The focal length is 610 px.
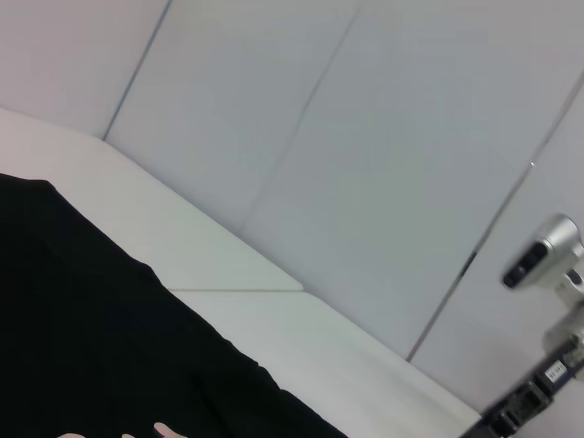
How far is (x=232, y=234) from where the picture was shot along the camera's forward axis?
1056 millimetres

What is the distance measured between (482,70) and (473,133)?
0.303ft

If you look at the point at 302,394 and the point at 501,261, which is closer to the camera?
the point at 302,394

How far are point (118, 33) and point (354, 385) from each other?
76.7 cm

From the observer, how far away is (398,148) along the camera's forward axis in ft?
3.095

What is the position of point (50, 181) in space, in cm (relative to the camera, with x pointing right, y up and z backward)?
(-31.6, 4.9, -80.2)

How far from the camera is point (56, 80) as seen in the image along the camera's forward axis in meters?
1.063

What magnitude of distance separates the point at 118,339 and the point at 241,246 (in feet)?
1.667

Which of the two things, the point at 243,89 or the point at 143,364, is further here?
the point at 243,89

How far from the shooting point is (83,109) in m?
1.133

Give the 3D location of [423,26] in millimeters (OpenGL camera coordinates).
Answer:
(200, 294, -940)

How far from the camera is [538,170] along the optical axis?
854 mm

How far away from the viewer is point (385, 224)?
37.14 inches

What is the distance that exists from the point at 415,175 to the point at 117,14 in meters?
0.598

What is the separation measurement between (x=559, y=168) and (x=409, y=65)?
0.883 feet

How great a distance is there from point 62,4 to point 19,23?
0.255 ft

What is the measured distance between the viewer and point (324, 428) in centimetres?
53.9

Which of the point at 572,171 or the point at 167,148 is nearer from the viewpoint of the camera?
the point at 572,171

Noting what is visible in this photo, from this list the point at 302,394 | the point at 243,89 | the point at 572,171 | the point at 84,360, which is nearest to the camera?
the point at 84,360

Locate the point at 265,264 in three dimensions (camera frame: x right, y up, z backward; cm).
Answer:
(-4.3, -7.4, -99.2)

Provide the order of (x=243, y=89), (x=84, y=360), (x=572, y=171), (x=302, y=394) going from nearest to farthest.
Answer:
(x=84, y=360)
(x=302, y=394)
(x=572, y=171)
(x=243, y=89)

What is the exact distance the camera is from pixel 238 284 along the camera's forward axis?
821mm

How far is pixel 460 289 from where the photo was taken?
88.7 cm
